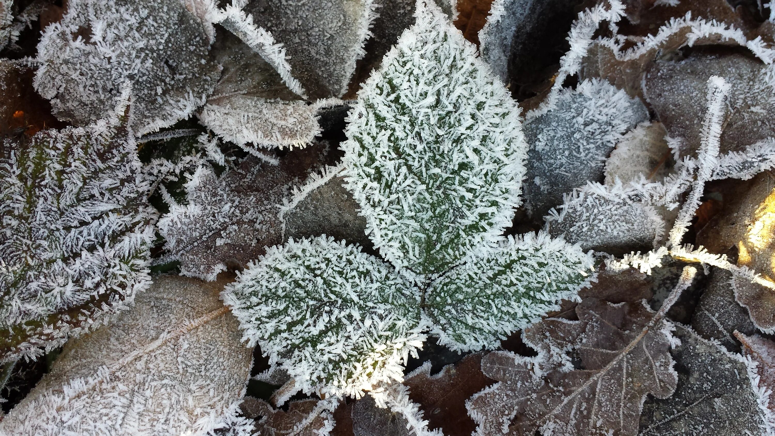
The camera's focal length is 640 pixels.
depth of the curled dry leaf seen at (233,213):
5.6 inches.
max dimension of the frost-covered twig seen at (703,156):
1.5 inches.
